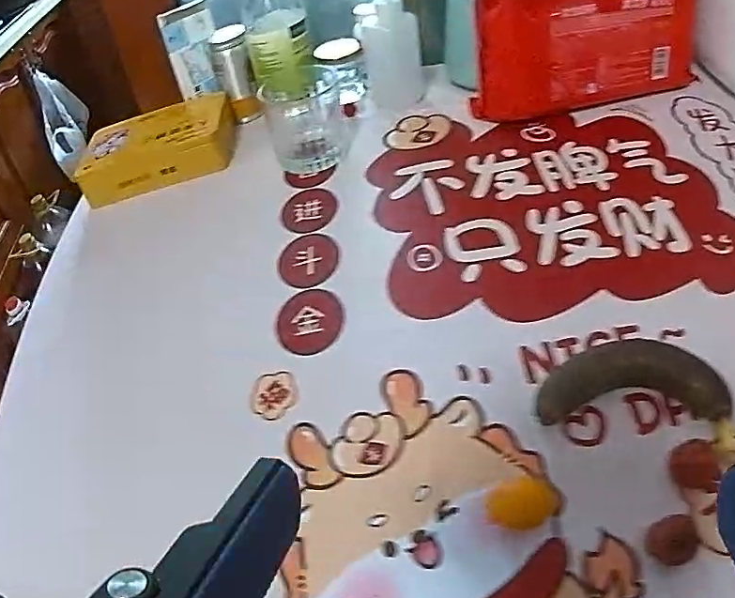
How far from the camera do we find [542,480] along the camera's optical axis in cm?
32.6

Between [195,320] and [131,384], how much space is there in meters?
0.076

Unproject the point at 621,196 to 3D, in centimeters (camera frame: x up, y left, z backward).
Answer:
(9.5, -22.8, -48.2)

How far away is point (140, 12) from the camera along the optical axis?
0.627m

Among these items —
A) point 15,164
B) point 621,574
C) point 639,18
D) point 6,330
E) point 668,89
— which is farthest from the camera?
point 15,164

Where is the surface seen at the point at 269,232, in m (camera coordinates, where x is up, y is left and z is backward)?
(0.060, 0.091, -0.525)

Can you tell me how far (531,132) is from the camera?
0.568 m

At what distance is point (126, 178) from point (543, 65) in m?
0.464

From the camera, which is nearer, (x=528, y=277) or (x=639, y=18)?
(x=528, y=277)

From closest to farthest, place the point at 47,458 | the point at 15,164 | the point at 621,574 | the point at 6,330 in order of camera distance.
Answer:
1. the point at 621,574
2. the point at 47,458
3. the point at 6,330
4. the point at 15,164

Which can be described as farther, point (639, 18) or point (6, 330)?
point (6, 330)

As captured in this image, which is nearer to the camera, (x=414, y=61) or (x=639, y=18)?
(x=639, y=18)

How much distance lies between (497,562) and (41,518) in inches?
13.17

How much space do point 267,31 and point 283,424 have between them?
0.423 m

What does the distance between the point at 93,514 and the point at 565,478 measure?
12.89 inches

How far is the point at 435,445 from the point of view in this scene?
0.356 metres

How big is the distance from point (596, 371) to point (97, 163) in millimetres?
556

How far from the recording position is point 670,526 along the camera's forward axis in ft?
0.863

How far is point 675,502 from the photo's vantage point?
11.61 inches

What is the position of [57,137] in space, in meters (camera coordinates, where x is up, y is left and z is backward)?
(0.495, 1.006, -1.592)

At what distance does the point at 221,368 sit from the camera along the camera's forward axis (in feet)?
1.408

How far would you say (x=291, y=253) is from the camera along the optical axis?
1.637 feet

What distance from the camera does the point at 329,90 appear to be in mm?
636
